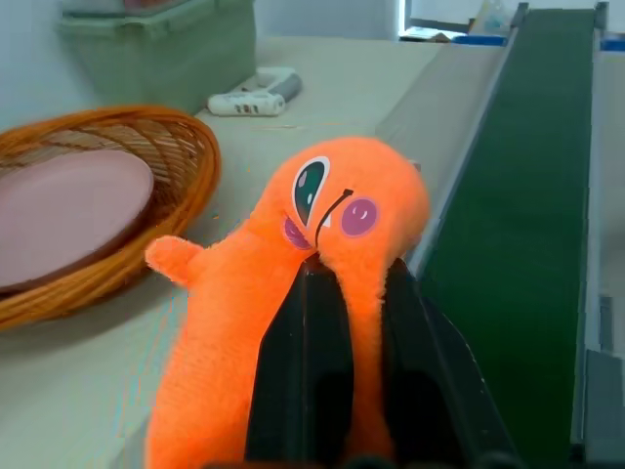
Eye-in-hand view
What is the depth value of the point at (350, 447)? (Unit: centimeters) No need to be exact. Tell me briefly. Looks like 7 centimeters.
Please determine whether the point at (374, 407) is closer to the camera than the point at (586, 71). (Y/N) Y
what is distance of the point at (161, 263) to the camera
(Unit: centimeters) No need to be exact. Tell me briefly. Approximately 14 centimeters.
